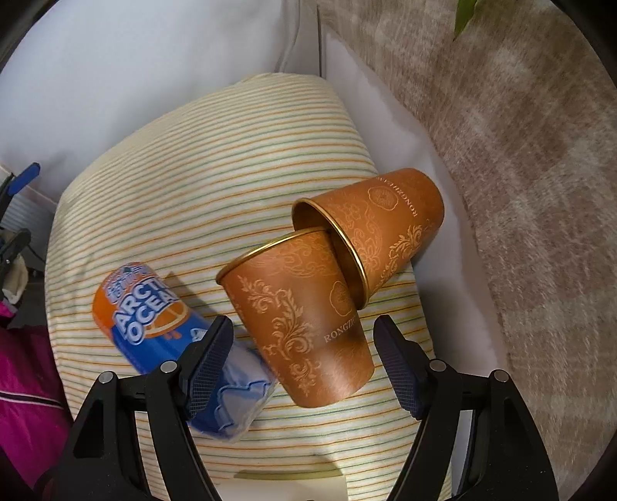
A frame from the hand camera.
1. The orange paper cup located at (x=288, y=291): how wide, in centimetres? Roughly is fine.
5
2. Which one is deeper in the image, the orange paper cup located at (x=288, y=291) or the striped cloth located at (x=206, y=183)?
striped cloth
